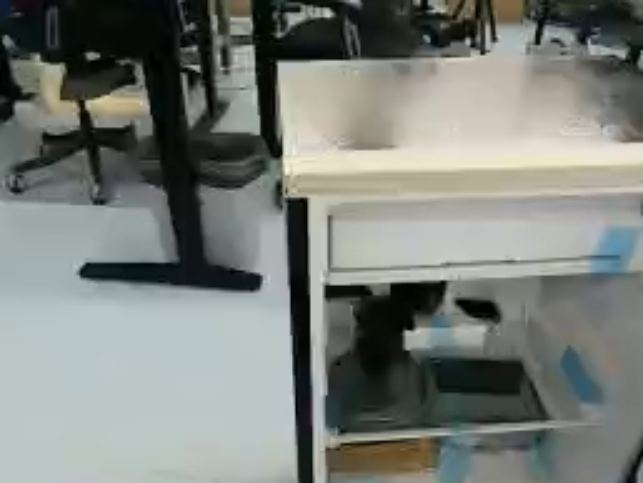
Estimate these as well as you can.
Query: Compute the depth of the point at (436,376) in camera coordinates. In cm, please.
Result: Looks like 90.8 cm.
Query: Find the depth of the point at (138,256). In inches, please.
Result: Close to 80.4 in.
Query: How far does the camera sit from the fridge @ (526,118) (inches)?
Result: The fridge @ (526,118) sits about 25.7 in away.
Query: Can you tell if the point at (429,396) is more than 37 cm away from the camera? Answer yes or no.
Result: yes
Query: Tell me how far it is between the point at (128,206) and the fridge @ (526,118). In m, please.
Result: About 1.996 m.
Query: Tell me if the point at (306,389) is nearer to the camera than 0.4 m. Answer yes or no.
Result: no
